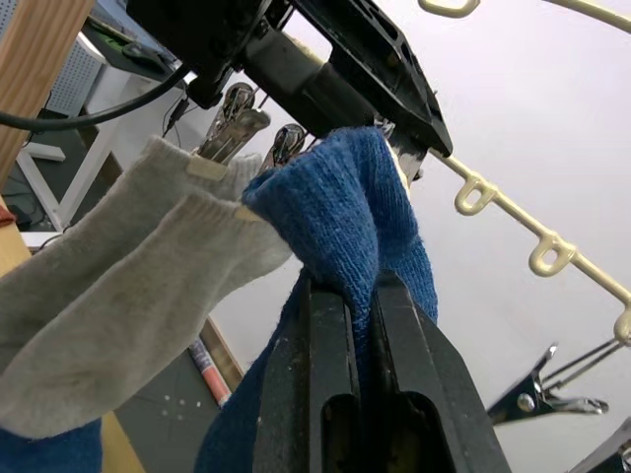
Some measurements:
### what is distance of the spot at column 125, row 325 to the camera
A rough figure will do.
7 inches

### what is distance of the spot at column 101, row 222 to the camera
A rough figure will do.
7 inches

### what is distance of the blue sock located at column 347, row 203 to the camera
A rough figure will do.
3 inches

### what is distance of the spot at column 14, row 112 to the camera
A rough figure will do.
15 inches

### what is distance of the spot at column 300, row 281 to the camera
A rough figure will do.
3 inches

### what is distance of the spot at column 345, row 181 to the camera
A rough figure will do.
3 inches

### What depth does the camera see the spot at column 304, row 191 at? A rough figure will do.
3 inches

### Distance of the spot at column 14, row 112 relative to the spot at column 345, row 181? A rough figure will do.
17 inches

